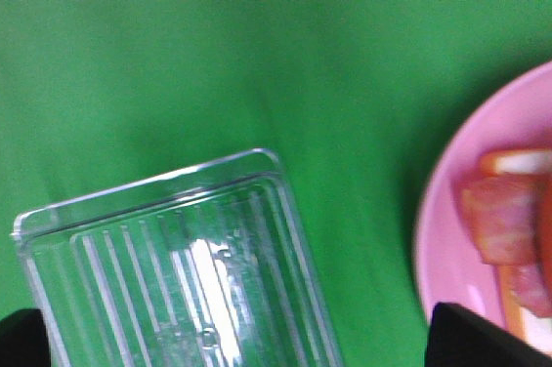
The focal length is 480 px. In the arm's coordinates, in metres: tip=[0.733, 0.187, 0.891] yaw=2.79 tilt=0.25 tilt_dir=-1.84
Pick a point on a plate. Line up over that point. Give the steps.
Plate: pixel (514, 119)
Spot straight below the gripper: (237, 235)
Offset right in the picture ≈ 0.146 m
Offset up in the picture ≈ 0.067 m
Picture right, in the arm's axes = (cos(yaw), sin(yaw)) = (cos(2.79), sin(2.79)) = (-0.939, 0.344)
Picture up, in the arm's axes = (-sin(yaw), cos(yaw)) = (-0.344, -0.939)
Move = offset right * picture right + offset up * picture up = 0.146 * (-0.939, 0.344) + 0.067 * (-0.344, -0.939) = (-0.160, -0.013) m
New position = tip + move = (0.733, 0.187) + (-0.160, -0.013) = (0.573, 0.174) m
Length of the move = sqrt((-0.160)^2 + (-0.013)^2) = 0.161 m
Lined up before the move (within 0.02 m)? 0.161 >= 0.02, so no
